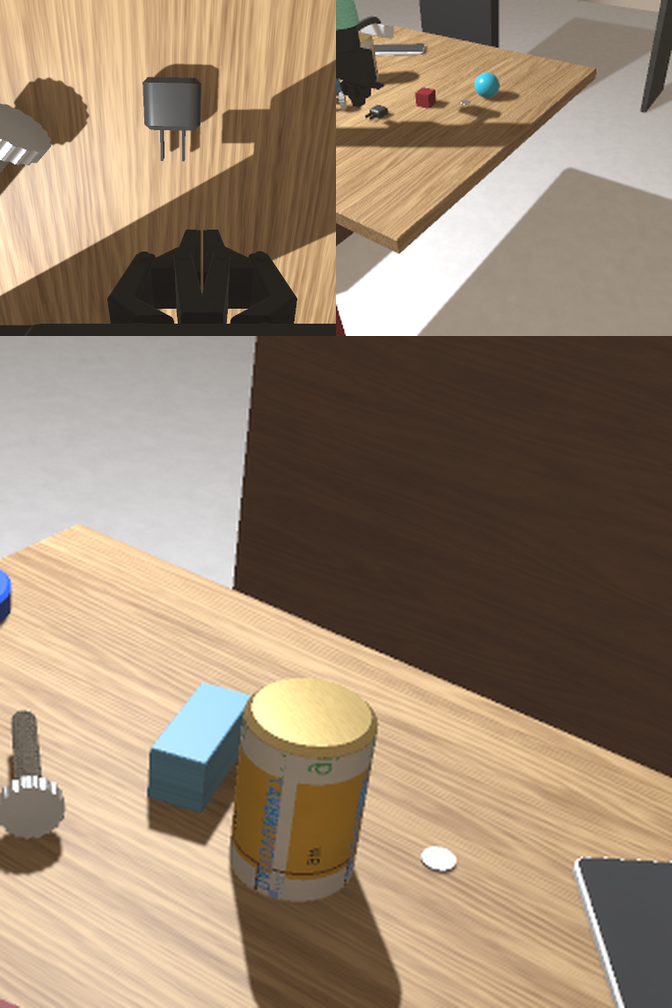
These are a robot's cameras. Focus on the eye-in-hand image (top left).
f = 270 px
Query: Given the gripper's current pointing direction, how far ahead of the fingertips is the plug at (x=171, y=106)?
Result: Approx. 3.8 centimetres.
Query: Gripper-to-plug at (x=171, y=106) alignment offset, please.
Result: Move 1.6 centimetres to the left and 6.2 centimetres up.
